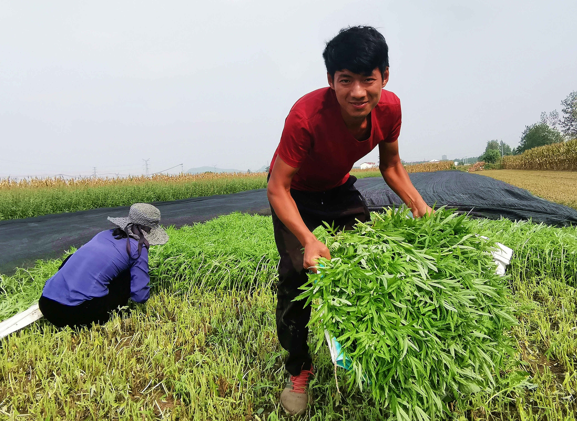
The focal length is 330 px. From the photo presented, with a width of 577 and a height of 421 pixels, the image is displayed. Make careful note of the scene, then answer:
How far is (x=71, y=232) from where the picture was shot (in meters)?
5.61

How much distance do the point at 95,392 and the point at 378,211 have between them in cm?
573

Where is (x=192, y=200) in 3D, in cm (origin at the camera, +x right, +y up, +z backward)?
(-307, 31, -1068)

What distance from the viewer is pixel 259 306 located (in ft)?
9.27

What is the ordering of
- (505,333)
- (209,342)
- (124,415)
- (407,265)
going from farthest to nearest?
(209,342) → (505,333) → (124,415) → (407,265)

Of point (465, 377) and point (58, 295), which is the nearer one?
point (465, 377)

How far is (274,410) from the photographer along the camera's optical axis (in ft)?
5.71

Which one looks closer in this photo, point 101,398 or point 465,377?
point 465,377

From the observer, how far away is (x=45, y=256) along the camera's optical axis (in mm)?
4488

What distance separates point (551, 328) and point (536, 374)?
880mm

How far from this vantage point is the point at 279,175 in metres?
1.57

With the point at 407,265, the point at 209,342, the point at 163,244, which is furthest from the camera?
the point at 163,244

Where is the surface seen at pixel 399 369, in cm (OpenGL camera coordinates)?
(39, -56, -117)

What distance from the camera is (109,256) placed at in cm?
254

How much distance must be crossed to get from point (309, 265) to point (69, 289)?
2030 millimetres

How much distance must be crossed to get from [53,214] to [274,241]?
6.42m

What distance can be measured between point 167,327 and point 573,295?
327cm

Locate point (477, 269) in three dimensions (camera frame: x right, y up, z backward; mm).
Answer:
(822, -256, -1453)

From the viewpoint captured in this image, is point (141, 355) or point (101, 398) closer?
point (101, 398)

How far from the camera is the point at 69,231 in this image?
5.66m

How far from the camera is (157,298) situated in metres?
3.05

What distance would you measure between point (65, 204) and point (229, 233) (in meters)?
8.22

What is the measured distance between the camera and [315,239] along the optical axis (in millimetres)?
1422
